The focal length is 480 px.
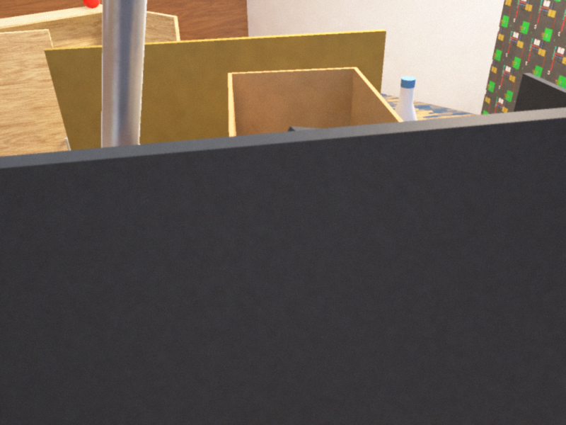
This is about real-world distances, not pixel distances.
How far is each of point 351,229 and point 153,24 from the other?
5.681 ft

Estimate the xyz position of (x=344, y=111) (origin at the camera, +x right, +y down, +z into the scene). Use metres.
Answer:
(0.151, -0.246, 1.178)

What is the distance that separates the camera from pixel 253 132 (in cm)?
118.2

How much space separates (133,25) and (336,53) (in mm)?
707

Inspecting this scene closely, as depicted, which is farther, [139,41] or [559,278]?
[139,41]

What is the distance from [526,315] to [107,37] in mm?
748

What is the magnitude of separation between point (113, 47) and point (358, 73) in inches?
20.96

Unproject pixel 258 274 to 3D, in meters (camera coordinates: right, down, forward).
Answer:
(-0.020, 0.051, 0.400)

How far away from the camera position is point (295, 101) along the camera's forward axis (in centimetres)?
115.2

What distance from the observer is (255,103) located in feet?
3.754

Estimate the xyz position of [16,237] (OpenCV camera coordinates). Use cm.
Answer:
(-18.9, 1.8, 34.2)

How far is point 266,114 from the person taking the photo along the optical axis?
1162 millimetres

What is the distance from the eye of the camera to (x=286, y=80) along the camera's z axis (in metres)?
1.124

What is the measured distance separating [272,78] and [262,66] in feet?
0.836

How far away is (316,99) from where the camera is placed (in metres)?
1.155

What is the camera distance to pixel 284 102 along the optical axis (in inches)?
45.30

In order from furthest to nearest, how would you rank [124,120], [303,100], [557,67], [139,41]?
[557,67] → [303,100] → [124,120] → [139,41]

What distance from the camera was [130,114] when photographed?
89.2 cm

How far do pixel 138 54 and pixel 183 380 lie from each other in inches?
23.81

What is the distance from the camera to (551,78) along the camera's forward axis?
1817 millimetres

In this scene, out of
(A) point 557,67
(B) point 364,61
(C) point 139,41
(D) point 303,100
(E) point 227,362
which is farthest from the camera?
(A) point 557,67

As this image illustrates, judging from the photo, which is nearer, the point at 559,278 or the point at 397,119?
the point at 559,278

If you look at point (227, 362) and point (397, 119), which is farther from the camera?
point (397, 119)
